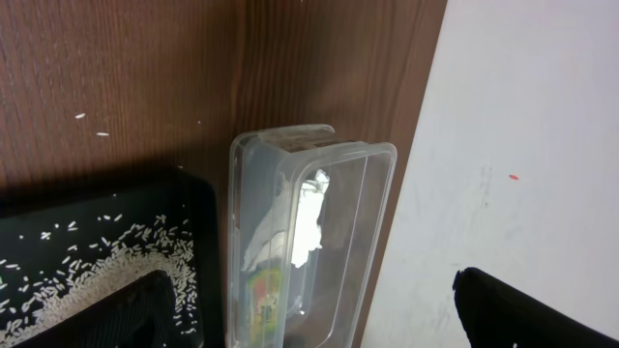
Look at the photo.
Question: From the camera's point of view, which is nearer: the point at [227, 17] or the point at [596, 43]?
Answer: the point at [227, 17]

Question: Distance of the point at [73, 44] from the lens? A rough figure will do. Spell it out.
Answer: twenty centimetres

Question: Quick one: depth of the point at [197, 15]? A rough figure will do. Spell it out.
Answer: twenty-five centimetres

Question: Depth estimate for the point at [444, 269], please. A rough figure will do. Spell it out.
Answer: fifty-five centimetres

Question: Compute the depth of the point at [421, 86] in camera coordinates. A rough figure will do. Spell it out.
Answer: fifty centimetres

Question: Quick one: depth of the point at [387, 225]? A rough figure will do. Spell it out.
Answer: sixty-one centimetres

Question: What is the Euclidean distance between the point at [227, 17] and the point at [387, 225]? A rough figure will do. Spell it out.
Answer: forty-seven centimetres

